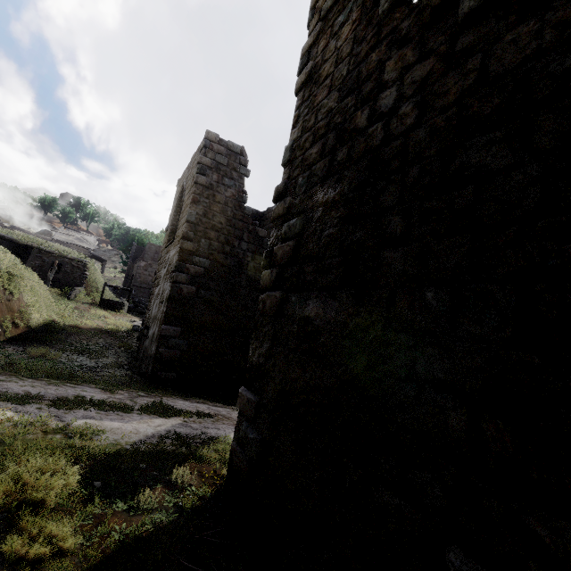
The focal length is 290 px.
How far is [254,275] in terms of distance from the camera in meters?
12.9

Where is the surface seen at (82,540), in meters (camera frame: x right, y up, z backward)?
(-2.15, -2.70, -3.03)

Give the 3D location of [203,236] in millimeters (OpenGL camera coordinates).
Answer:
(-3373, 2009, -11797)

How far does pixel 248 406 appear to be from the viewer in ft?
14.9

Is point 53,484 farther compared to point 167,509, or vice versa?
point 167,509

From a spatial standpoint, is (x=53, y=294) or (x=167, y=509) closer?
(x=167, y=509)

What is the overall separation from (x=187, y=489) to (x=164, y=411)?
10.3ft

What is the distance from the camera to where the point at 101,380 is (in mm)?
9094

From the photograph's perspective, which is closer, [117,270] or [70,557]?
[70,557]

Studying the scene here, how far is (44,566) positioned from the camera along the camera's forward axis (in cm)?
266

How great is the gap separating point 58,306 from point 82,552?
1821cm

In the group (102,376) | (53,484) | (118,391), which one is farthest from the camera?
(102,376)

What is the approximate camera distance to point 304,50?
5969 mm

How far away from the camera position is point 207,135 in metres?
12.0

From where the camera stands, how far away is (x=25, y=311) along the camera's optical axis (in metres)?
12.4

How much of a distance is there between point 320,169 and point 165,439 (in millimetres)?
5965

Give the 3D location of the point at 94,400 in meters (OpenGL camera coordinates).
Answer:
(-4.67, -2.80, -6.97)

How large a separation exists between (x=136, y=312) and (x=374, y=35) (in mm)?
26244

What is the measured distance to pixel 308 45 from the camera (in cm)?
584

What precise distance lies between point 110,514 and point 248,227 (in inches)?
425

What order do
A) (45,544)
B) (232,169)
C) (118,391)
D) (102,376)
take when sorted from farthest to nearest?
(232,169) → (102,376) → (118,391) → (45,544)

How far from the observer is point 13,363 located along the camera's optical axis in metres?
7.88

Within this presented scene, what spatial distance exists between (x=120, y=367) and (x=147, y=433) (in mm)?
6984
